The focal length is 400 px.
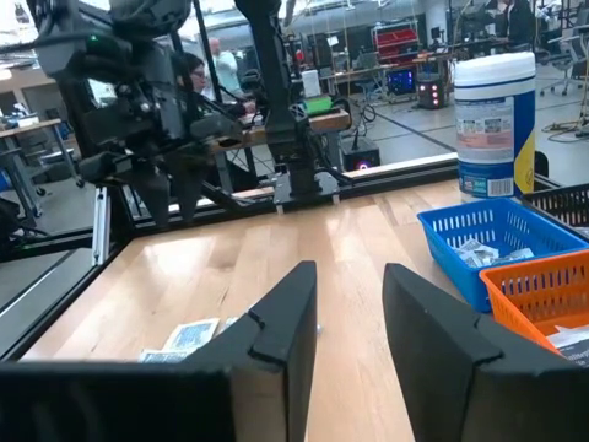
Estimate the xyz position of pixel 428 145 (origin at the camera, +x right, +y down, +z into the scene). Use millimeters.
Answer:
(1089, -611, 3161)

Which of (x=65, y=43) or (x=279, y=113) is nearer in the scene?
(x=65, y=43)

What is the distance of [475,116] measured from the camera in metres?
0.54

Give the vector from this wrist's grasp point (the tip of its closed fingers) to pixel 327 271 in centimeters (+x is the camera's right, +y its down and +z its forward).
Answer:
(2.8, 4.8, 41.5)

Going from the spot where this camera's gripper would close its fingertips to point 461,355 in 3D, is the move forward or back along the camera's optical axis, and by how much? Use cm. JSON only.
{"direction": "back", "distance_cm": 4.8}

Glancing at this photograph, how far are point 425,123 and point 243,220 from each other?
143.88 inches

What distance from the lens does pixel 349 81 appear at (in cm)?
430.5

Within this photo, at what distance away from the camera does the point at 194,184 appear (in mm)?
442

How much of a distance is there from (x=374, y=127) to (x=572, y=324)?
4016 millimetres

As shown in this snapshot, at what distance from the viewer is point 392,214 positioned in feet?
2.18

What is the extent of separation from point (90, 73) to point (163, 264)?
1.066ft

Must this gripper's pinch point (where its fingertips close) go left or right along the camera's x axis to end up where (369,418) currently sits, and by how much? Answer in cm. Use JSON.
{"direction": "right", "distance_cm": 4.1}

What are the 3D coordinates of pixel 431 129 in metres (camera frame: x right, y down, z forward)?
(1.284, -0.857, 3.658)

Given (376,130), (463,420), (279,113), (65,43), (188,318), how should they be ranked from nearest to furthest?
(463,420), (65,43), (188,318), (279,113), (376,130)

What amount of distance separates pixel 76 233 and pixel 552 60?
16.421 ft

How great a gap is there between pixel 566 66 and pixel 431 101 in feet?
4.69

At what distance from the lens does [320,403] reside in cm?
32.0

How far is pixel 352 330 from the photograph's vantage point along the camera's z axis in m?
0.40

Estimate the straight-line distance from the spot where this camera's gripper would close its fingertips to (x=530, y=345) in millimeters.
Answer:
52

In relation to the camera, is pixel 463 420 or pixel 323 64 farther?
pixel 323 64

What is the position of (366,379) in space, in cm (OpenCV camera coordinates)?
(6.1, 13.5, 33.3)

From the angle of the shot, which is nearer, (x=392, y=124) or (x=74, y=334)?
(x=74, y=334)

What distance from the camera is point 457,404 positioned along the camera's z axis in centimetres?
6.2

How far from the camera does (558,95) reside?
4.22 metres

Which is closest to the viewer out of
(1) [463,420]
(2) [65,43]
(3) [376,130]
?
(1) [463,420]

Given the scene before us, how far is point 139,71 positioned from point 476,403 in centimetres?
45.9

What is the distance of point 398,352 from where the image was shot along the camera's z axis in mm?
89
